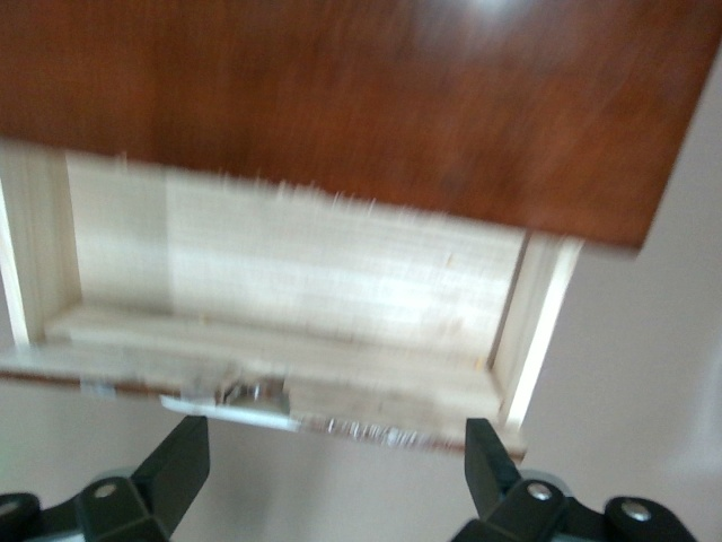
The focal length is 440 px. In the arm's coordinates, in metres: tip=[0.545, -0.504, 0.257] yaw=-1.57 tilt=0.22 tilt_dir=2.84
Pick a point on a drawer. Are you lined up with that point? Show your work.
Drawer: at (182, 287)
Where the gripper would land: (363, 303)
Gap right in the picture ~ -0.129 m
Gap up in the picture ~ 0.011 m
Picture right, in the arm's axes = (cos(yaw), sin(yaw)) = (cos(-1.57), sin(-1.57)) = (0.001, -1.000)
Picture up, in the arm's axes = (-sin(yaw), cos(yaw)) = (1.000, 0.001)
Move = gap right * picture right + gap up * picture up = -0.129 * (0.001, -1.000) + 0.011 * (1.000, 0.001) = (0.011, 0.129) m
New position = tip + move = (0.545, -0.504) + (0.011, 0.129) = (0.556, -0.375) m
Length of the move = sqrt(0.011**2 + 0.129**2) = 0.129 m
Lined up (within 0.02 m)? 0.129 >= 0.02, so no
